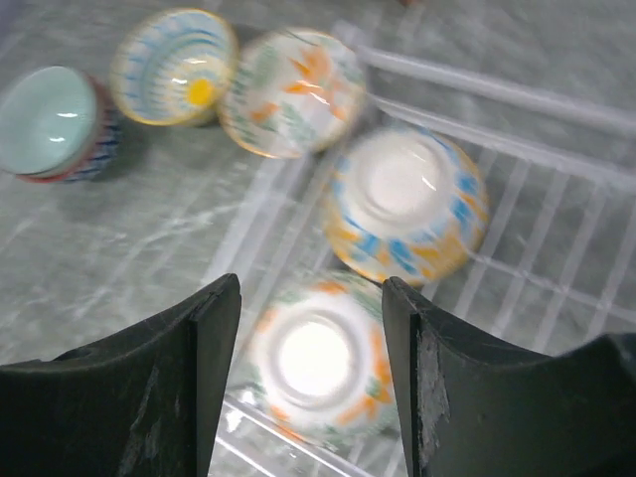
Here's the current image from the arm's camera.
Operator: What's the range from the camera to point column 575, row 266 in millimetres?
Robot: About 303 millimetres.
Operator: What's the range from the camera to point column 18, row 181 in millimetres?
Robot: About 444 millimetres.
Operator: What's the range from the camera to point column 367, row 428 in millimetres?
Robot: About 234 millimetres.
